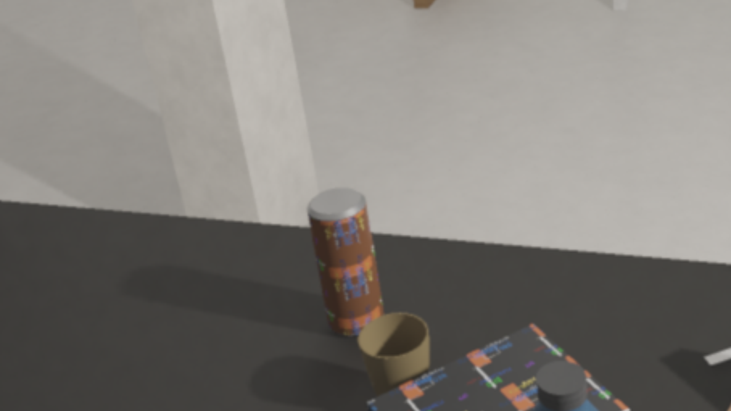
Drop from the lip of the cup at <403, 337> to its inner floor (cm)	6.6
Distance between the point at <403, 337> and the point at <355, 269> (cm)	8.2
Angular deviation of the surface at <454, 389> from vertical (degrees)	90
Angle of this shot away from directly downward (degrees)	59
